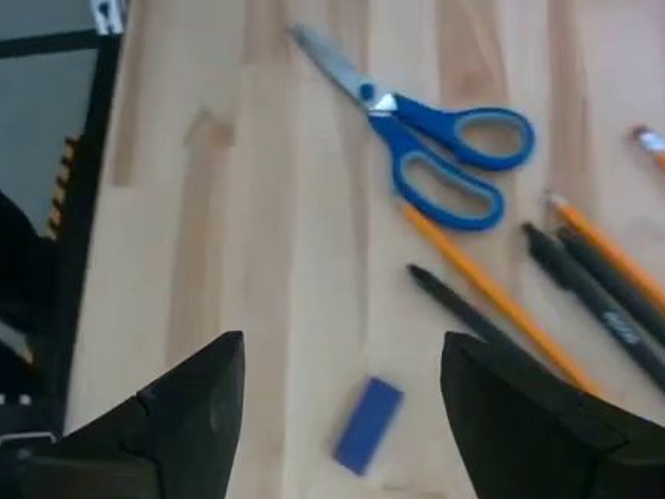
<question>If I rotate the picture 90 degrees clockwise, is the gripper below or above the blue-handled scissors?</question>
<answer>Above</answer>
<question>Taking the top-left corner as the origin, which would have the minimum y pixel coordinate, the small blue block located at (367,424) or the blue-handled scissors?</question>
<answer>The blue-handled scissors</answer>
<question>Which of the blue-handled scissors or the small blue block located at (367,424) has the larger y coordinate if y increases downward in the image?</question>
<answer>The small blue block</answer>
